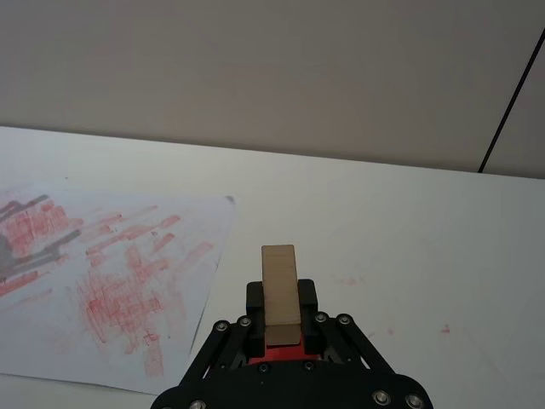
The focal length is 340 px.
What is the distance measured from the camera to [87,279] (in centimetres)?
30.3

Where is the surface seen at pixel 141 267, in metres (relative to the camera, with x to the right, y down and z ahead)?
(-0.124, 0.059, 0.313)

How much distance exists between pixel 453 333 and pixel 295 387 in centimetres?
21.7

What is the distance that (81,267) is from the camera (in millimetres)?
312

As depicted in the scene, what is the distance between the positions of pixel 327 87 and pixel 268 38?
0.083 m

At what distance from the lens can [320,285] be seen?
0.979 ft

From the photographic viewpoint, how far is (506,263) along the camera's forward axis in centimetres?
31.4

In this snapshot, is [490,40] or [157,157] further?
[157,157]

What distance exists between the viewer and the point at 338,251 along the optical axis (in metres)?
0.326

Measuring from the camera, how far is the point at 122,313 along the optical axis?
0.279 m

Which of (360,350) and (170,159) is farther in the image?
(170,159)

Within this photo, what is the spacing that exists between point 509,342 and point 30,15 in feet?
1.909

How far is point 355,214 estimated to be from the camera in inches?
14.23

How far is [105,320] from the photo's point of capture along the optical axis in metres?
0.274

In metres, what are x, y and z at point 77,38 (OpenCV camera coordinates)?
(-0.233, -0.196, 0.391)

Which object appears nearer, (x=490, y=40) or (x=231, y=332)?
(x=231, y=332)

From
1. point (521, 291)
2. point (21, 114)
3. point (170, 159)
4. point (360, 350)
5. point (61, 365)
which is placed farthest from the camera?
point (21, 114)

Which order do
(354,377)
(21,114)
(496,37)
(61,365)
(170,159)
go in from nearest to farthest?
(354,377)
(61,365)
(496,37)
(170,159)
(21,114)

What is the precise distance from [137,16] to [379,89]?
0.910 feet

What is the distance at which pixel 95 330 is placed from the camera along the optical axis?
0.267 meters

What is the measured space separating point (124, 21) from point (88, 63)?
81mm

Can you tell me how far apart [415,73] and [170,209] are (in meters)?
0.301

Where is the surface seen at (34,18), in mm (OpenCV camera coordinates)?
(-277, -216, 384)
